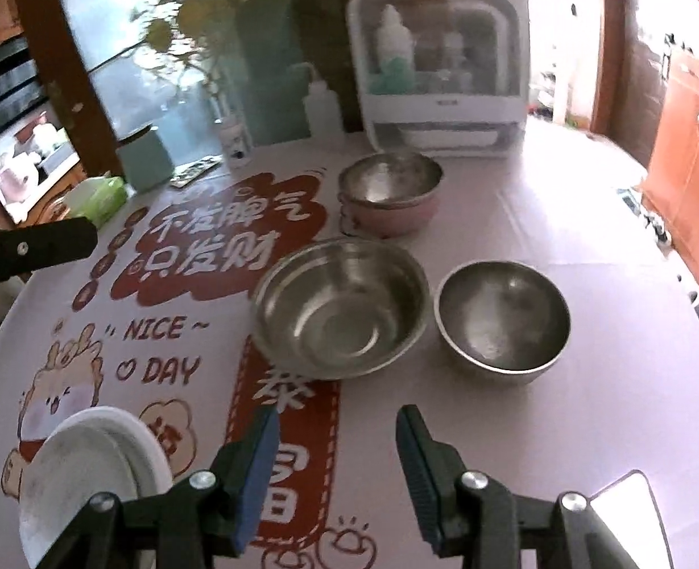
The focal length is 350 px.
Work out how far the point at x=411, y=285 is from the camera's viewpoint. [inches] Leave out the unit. 11.7
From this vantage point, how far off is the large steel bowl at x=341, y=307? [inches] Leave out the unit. 13.3
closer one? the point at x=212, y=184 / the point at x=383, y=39 point at x=383, y=39
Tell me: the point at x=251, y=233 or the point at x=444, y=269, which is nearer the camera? point at x=444, y=269
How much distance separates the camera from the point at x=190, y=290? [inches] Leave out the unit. 15.6
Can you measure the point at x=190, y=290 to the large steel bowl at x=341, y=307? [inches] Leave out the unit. 7.8
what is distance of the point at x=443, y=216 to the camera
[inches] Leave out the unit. 16.6
